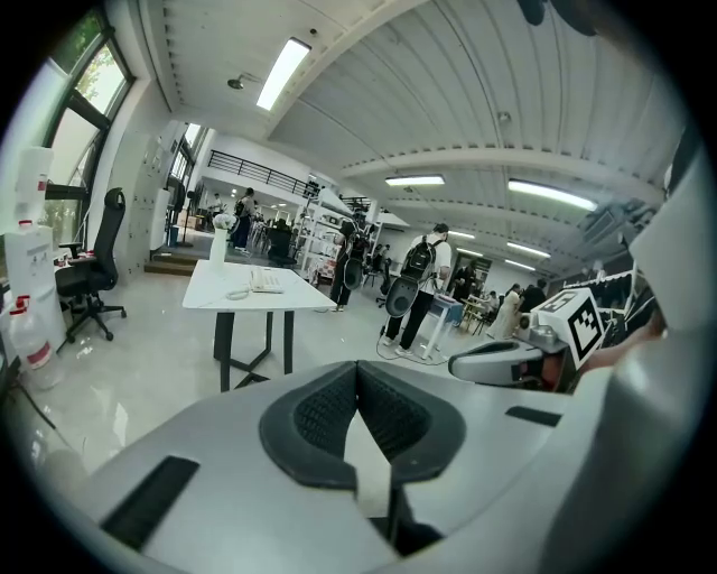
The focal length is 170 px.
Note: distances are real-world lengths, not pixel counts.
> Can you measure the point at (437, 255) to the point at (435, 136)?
Roughly 1.78 m.
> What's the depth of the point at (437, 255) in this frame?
Looks like 1.72 m.
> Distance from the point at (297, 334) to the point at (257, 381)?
About 0.77 m apart.
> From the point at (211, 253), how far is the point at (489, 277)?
Approximately 6.60 m.
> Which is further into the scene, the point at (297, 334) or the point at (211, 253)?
Probably the point at (297, 334).
